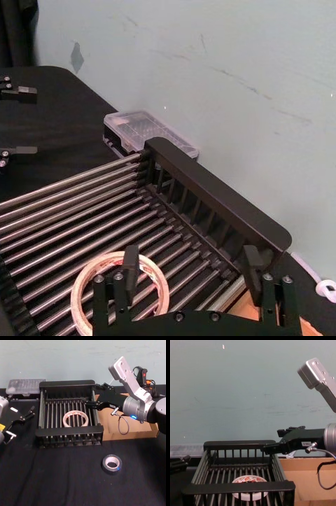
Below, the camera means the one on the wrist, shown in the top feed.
Q1. whether the surface at <297, 57> is farther from the viewer than the surface at <61, 216>
(Y/N)
A1. N

Q2. distance from camera to the surface at <161, 166>? I need it in cm. Leave out the unit.
A2. 35.9

Q3. Report the depth difference of the surface at <314, 259> with respect to the surface at <308, 43>. I need it in cm. Leave out the unit.
A3. 6.5

Q4. what is distance of the surface at <188, 240> to the camera
I need it in cm. Leave out the unit.
A4. 34.5

Q5. What's the spatial distance between the surface at <61, 216> and the surface at <314, 259>? I need it in cm. Leave out the unit.
A5. 31.5

Q6. Please tell me the depth of the surface at <33, 260> as seen from the camera. I need it in cm. Leave out the unit.
A6. 29.2

